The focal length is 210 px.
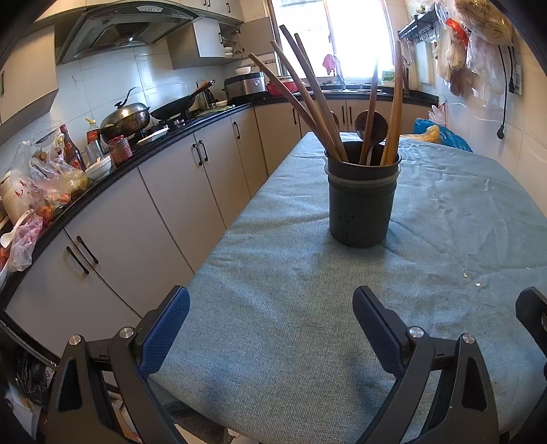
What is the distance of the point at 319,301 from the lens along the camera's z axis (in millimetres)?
183

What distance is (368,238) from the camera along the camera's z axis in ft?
0.71

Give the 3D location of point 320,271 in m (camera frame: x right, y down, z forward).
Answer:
(0.050, 0.044, 0.210)

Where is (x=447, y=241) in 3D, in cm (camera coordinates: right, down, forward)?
(22.7, 1.6, 20.1)

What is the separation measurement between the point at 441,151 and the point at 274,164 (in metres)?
1.50

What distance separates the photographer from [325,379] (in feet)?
0.41

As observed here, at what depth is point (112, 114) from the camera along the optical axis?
0.70m

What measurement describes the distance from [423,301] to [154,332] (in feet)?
0.70

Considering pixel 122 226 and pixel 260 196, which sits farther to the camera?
pixel 122 226

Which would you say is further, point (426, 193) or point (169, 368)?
point (426, 193)

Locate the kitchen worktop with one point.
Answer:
[444, 222]

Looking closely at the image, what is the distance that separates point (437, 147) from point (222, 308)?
0.68 m

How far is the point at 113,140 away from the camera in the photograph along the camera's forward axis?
579 millimetres

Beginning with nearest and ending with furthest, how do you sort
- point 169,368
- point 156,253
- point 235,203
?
point 169,368
point 156,253
point 235,203

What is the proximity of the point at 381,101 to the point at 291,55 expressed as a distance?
1.13m

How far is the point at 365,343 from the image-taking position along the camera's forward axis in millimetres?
141

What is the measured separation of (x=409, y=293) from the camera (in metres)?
0.17

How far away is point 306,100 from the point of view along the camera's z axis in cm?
15.9

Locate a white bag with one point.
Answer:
[25, 191]
